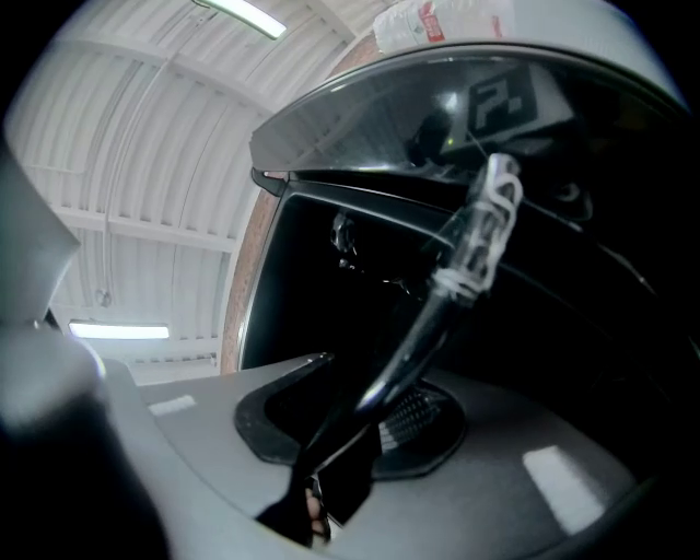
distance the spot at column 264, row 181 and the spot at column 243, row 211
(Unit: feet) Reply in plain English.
6.4 feet
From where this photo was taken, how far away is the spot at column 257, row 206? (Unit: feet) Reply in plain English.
I'd estimate 4.1 feet.
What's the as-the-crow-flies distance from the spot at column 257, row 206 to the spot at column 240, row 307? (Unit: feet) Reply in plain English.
Straight line: 2.9 feet.
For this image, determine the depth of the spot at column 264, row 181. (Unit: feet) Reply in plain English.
About 0.6 feet.
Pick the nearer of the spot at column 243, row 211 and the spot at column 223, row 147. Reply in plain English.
The spot at column 223, row 147 is closest.
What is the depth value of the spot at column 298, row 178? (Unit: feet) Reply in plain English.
That's 0.5 feet.
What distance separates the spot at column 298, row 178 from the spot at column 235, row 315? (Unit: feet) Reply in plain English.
Best guess: 5.3 feet.
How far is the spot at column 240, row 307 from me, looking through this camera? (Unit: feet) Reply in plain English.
Maybe 4.1 feet.
